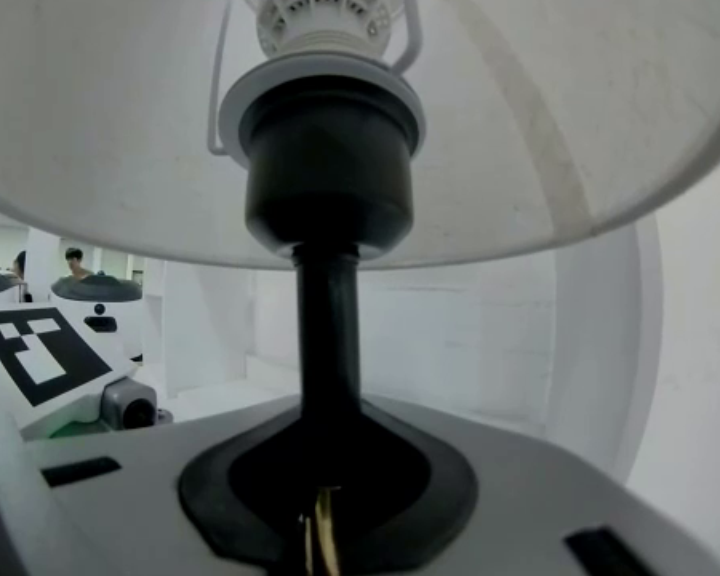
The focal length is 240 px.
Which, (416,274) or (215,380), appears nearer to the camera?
(416,274)

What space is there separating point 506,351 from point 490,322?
4.7 cm

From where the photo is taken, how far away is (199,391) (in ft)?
1.593

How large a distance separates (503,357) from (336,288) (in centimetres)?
33.4

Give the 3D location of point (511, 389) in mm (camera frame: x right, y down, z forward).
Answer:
(219, 146, 311)

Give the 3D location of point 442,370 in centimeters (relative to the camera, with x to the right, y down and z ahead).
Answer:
(13.0, 12.8, 36.4)

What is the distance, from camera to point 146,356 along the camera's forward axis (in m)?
0.576

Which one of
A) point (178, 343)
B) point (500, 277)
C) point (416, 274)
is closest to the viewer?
point (500, 277)

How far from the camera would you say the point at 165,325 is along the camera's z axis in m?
0.427

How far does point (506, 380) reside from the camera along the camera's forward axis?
0.316 metres

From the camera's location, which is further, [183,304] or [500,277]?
[183,304]

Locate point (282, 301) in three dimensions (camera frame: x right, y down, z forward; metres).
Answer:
(-0.185, 0.033, 0.557)

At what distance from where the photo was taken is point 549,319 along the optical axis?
28.7cm

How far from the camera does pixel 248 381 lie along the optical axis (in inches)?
23.09

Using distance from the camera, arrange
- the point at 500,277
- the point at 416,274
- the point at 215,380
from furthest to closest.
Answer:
the point at 215,380 > the point at 416,274 > the point at 500,277

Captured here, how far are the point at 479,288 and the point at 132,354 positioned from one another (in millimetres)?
1416

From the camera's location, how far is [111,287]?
80.5cm

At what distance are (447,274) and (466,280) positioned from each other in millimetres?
31

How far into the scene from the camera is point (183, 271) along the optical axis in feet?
1.488

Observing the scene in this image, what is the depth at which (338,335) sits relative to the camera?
0.282 feet

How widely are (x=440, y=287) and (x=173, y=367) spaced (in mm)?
584

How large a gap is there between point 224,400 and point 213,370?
0.086 m
